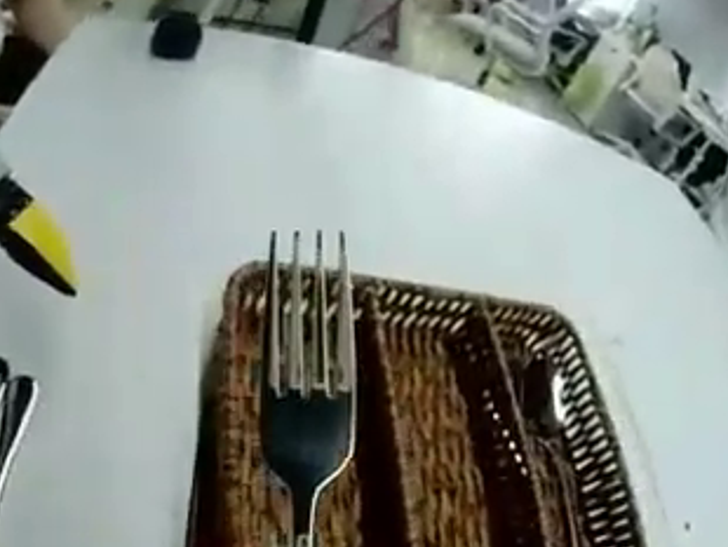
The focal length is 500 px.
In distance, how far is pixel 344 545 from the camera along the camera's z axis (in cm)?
23.2

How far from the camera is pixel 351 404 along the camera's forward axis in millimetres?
142

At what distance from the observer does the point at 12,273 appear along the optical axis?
26.6cm

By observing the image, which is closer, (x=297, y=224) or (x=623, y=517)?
(x=623, y=517)

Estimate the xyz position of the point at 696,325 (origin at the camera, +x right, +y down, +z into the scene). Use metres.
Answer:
(0.476, 0.053, 0.591)

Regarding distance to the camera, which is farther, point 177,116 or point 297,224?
point 177,116

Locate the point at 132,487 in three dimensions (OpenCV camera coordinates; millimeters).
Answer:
(-115, 106, 214)

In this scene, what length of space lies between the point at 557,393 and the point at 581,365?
0.027m

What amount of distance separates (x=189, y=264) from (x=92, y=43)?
40.1 centimetres

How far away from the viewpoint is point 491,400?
305mm

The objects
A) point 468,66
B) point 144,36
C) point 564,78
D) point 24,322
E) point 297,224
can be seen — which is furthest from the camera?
point 564,78

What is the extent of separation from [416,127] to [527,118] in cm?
33.1

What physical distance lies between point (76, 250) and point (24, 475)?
0.162 meters

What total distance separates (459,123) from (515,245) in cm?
24.7

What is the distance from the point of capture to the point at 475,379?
1.061ft

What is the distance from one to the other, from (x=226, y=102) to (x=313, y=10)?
46.2 cm

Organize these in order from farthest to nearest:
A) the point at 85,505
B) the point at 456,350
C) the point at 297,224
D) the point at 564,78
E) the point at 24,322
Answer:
1. the point at 564,78
2. the point at 297,224
3. the point at 456,350
4. the point at 24,322
5. the point at 85,505

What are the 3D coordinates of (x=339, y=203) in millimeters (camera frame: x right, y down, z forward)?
(-21, -62, 434)

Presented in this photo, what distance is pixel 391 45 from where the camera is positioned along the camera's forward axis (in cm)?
215.4

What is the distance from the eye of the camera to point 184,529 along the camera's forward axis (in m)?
0.211

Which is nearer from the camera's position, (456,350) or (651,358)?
(456,350)

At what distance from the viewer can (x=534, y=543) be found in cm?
23.8

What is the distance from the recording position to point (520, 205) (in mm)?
568
